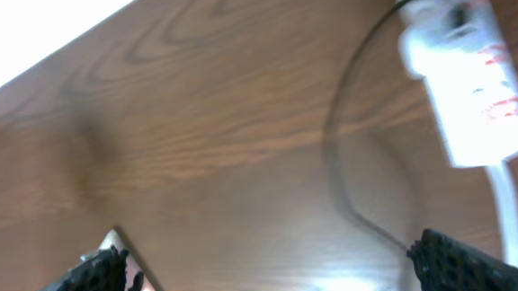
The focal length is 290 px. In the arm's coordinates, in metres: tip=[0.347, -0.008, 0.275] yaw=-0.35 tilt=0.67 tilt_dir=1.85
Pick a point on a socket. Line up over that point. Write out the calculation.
Socket: pixel (468, 85)
Spot straight below the gripper: (361, 205)
Offset right in the image ≈ 0.110 m
Offset up in the image ≈ 0.124 m
Image right, in the arm's axes = (cos(yaw), sin(yaw)) = (cos(-0.35), sin(-0.35)) = (0.939, -0.343)
Image up, in the arm's axes = (-sin(yaw), cos(yaw)) = (0.343, 0.939)
Move = offset right × image right + offset up × image up = 0.110 × (0.939, -0.343) + 0.124 × (0.343, 0.939) = (0.146, 0.079) m
Target = tip + move = (0.347, -0.008) + (0.146, 0.079) = (0.493, 0.071) m
Distance to move = √(0.146² + 0.079²) = 0.166 m
Lined up to begin with (within 0.02 m)? 0.166 ≥ 0.02, so no
